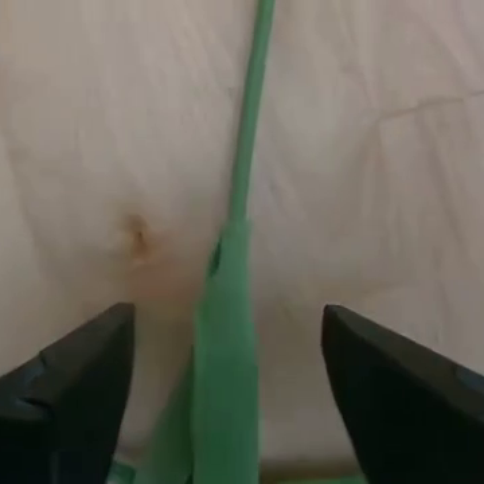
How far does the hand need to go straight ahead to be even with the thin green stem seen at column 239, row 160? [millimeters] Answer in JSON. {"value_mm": 18}
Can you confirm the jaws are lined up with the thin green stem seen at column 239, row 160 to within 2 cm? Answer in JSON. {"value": false}
